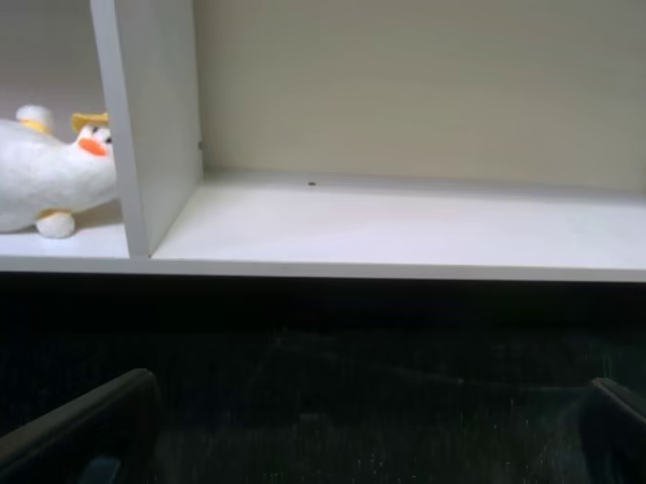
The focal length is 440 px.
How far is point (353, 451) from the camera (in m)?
0.287
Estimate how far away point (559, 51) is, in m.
0.455
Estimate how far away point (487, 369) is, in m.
0.369
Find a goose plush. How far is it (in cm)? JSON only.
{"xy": [24, 179], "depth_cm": 28.6}
